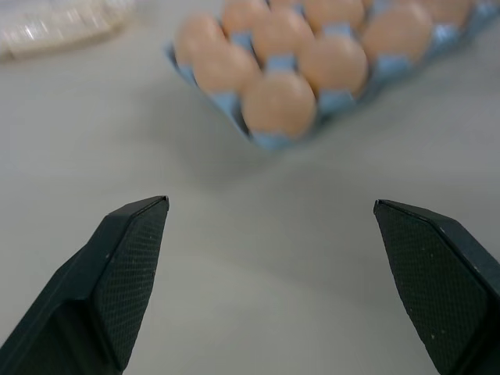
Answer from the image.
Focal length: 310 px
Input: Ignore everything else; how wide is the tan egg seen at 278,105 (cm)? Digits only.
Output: 4.5
